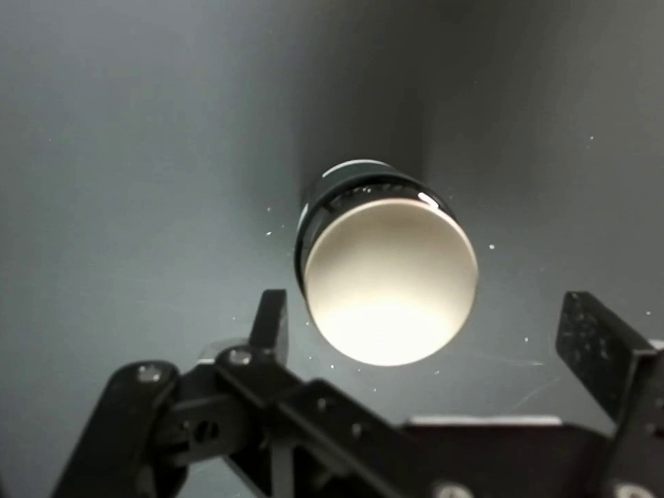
What's the distance to the spot at x=348, y=285 from the camera position? Round it. Don't use digits.
Answer: Fifteen centimetres.
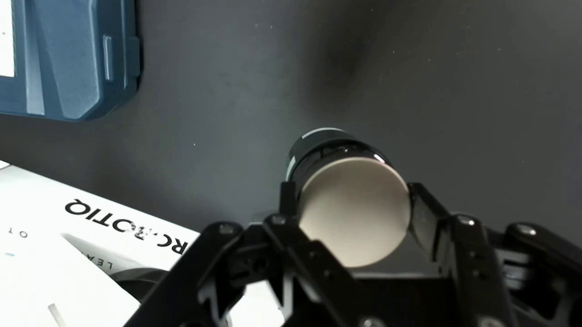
What's the distance to the bottle at pixel x=354, y=210 from the camera position? Round it. Don't use digits.
Answer: Sixteen centimetres.
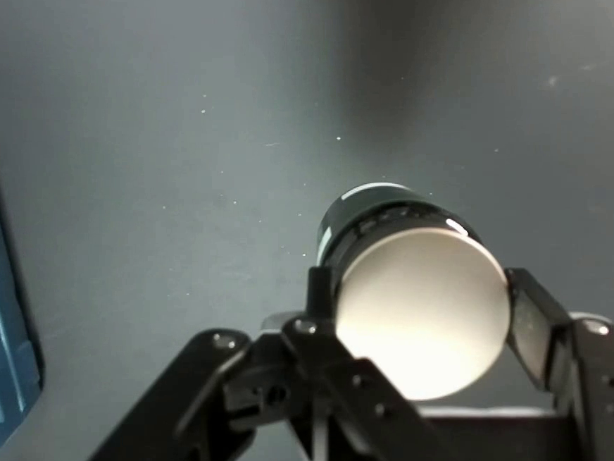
What's the distance to the bottle at pixel x=422, y=295 from the camera position? Round it. Don't use digits.
Answer: Fifteen centimetres.
